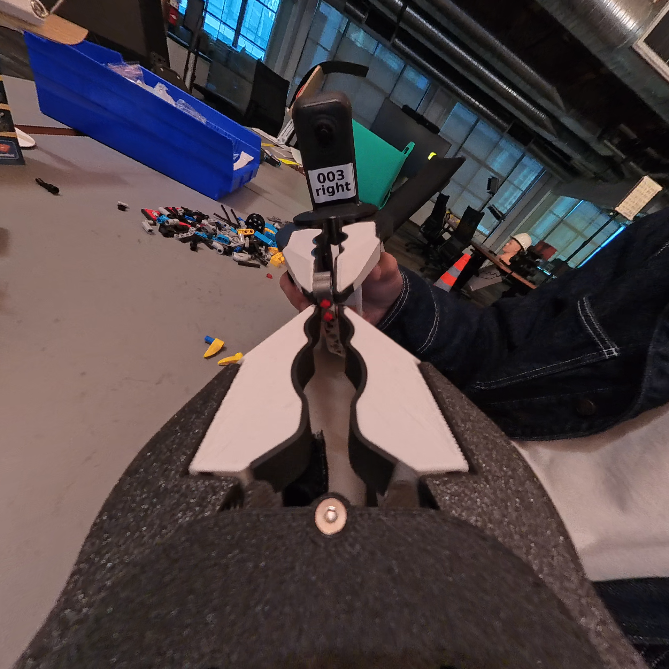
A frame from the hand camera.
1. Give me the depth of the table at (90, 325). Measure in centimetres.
about 20.6 centimeters
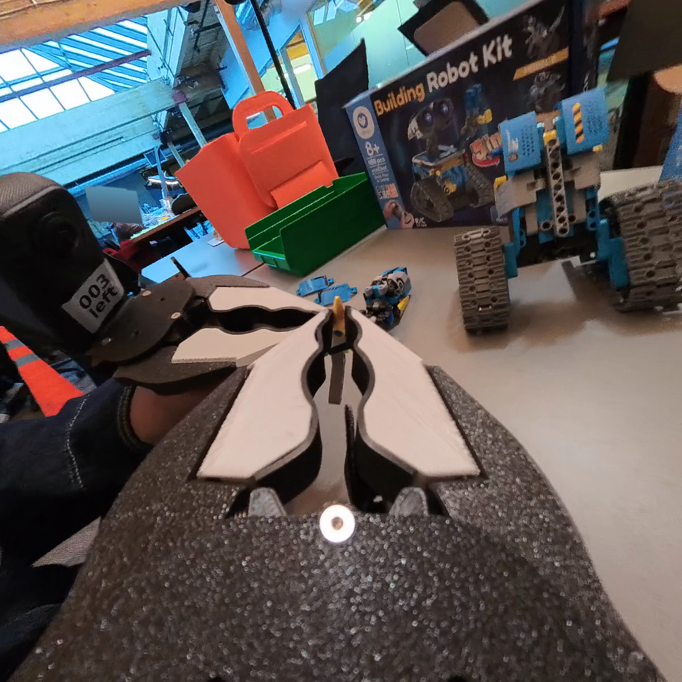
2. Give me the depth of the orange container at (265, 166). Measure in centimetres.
about 65.8 centimeters
